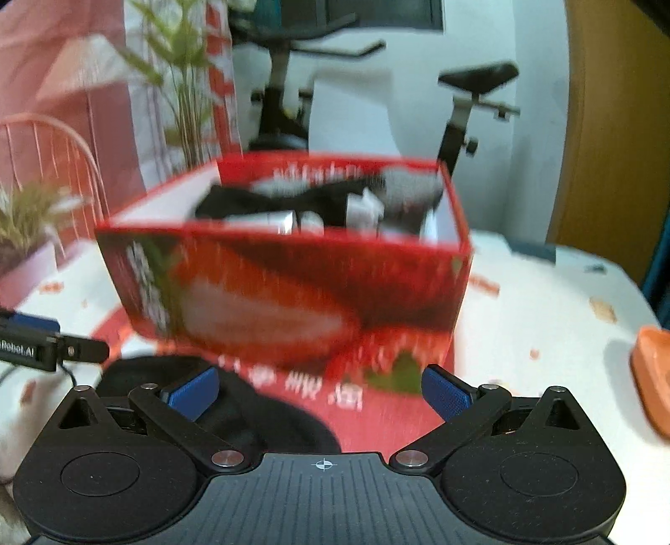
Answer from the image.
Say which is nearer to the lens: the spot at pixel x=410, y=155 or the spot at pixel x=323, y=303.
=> spot at pixel x=323, y=303
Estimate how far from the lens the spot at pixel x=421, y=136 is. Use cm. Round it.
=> 102
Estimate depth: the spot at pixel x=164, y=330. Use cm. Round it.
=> 28
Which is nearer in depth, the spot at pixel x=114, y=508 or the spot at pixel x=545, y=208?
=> spot at pixel x=114, y=508
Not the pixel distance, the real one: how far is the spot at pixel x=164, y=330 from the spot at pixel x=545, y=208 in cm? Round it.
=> 83
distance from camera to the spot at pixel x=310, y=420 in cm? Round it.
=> 21
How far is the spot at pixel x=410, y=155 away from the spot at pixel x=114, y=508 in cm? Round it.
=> 123
